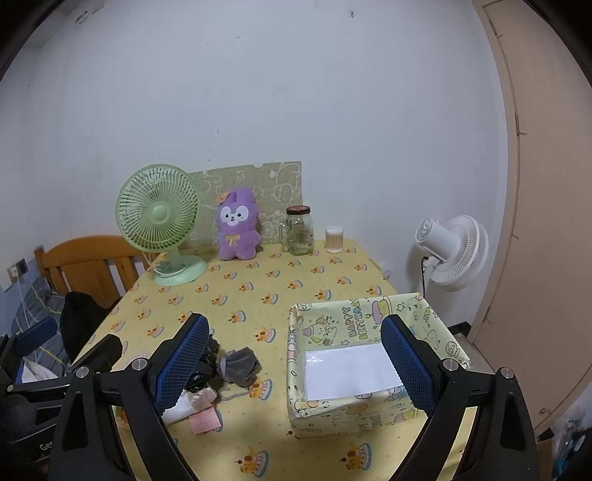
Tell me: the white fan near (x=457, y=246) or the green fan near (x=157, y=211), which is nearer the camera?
green fan
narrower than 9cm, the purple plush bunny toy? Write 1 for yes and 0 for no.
0
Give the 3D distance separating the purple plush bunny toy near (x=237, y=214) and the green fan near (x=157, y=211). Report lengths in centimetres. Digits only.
26.6
